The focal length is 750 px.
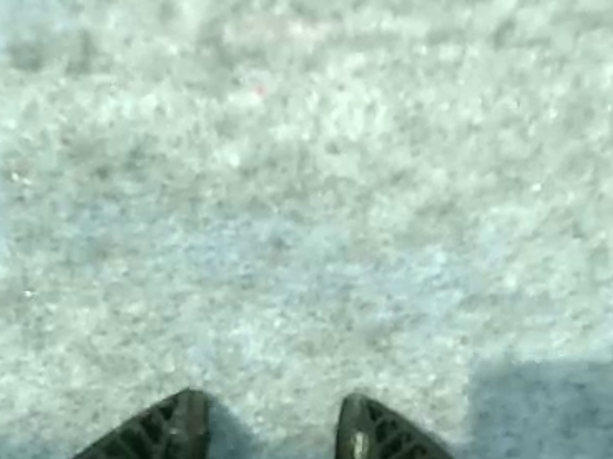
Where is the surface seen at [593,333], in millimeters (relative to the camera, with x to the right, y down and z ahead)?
(43, 16, 116)

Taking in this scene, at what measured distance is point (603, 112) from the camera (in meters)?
0.111

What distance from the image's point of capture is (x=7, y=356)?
0.373 feet

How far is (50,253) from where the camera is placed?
111 mm

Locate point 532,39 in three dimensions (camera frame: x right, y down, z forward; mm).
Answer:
(31, -26, 109)

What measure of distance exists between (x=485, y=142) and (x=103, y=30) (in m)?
0.057

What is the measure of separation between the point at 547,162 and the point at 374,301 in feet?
0.105

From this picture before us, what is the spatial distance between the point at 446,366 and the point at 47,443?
0.064 meters

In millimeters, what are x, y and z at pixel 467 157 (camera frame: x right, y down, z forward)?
(23, -10, 111)

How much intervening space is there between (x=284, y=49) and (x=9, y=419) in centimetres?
7.2

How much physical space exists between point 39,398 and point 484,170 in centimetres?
7.7

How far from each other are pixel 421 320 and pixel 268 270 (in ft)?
0.080

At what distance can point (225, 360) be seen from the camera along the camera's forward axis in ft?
0.376

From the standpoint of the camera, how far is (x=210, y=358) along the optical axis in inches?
4.51

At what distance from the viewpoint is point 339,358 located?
0.378 feet

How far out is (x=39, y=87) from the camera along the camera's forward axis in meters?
0.107

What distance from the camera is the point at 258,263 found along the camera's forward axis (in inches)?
4.40

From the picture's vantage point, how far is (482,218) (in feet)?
0.368
